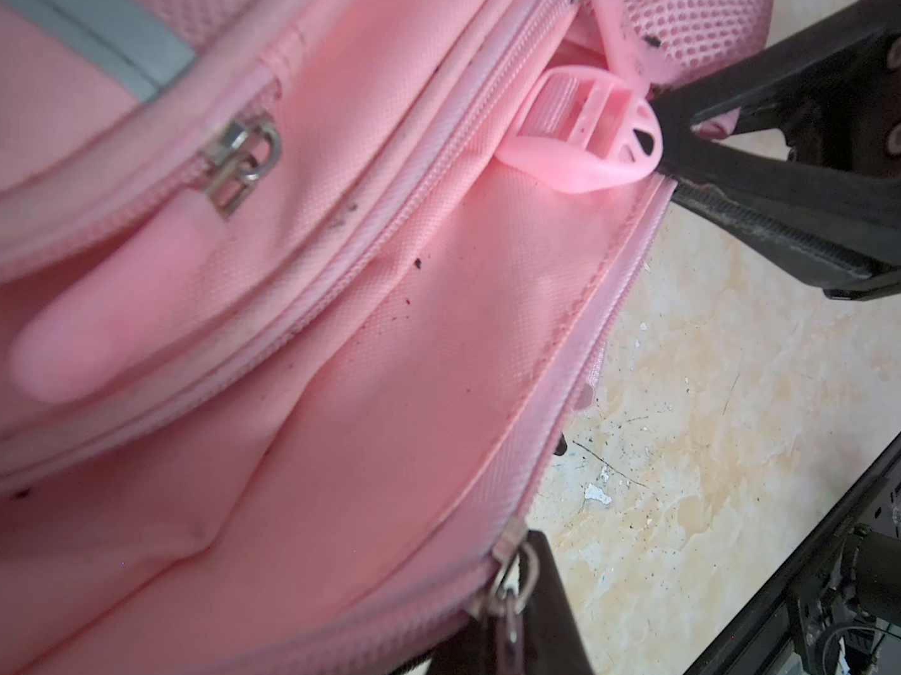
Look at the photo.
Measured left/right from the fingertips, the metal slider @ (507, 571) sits 1 mm right.
